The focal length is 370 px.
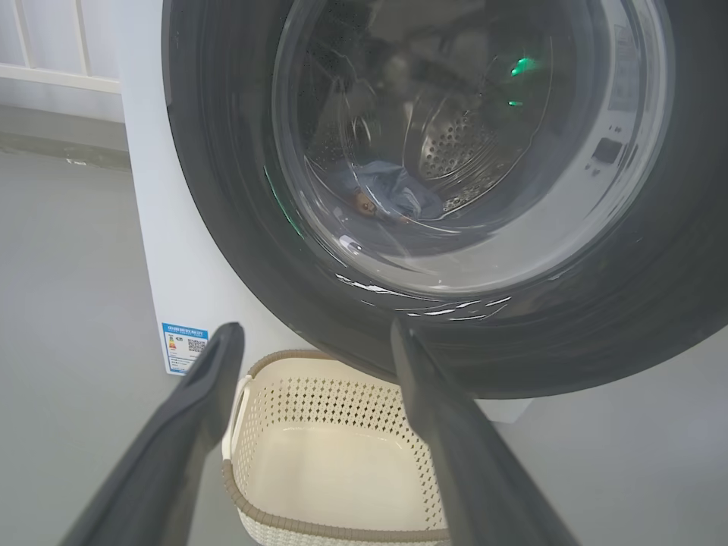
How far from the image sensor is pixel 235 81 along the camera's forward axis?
11.91 inches

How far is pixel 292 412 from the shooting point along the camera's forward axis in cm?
53.7

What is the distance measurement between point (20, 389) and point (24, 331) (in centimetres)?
12.2

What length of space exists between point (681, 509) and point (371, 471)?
0.455 m

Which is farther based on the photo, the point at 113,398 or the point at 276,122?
the point at 113,398

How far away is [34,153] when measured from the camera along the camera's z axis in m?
1.019

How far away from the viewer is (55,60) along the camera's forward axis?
0.948m

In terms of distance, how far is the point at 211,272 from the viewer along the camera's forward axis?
43.1 centimetres

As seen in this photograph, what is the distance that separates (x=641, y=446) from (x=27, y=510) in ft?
2.878

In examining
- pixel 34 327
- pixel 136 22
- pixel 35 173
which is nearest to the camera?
pixel 136 22

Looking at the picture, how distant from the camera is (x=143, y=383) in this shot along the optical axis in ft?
1.780

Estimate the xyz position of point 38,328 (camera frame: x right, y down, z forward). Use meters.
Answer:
(-0.544, 0.095, 0.570)

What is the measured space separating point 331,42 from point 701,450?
0.849 m

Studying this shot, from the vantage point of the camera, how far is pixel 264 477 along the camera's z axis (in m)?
0.486

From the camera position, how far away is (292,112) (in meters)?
0.350

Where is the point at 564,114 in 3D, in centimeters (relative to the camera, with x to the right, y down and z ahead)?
(18.6, -14.7, 35.7)

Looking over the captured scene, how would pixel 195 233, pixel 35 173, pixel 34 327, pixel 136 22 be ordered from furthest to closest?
pixel 35 173, pixel 34 327, pixel 195 233, pixel 136 22

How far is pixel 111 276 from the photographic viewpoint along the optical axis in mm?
699

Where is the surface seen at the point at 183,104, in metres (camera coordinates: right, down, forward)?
(-0.152, -0.143, 0.299)

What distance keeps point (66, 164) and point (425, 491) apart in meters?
1.258

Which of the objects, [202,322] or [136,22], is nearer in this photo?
[136,22]

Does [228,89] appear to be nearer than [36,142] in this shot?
Yes

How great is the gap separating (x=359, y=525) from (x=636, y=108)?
1.774ft
